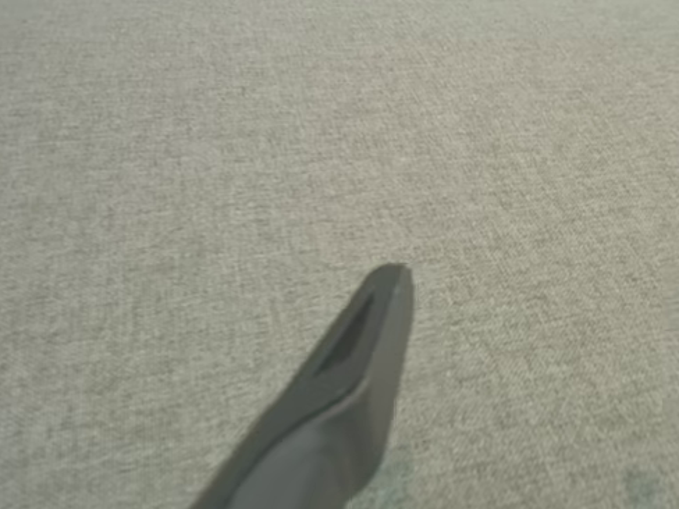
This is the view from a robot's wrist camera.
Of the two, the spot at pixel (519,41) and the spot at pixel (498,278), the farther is the spot at pixel (519,41).
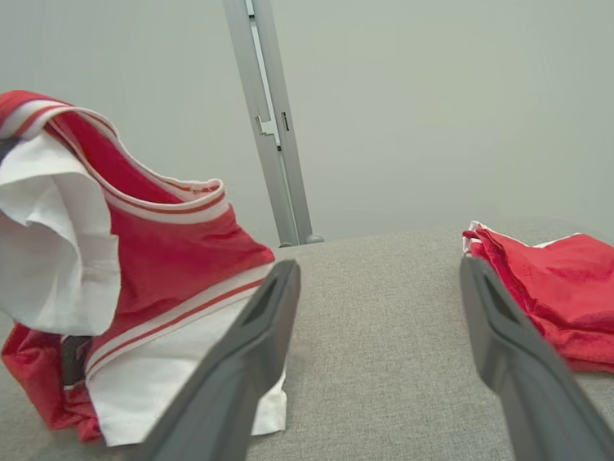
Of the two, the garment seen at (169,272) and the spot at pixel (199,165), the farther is the spot at pixel (199,165).
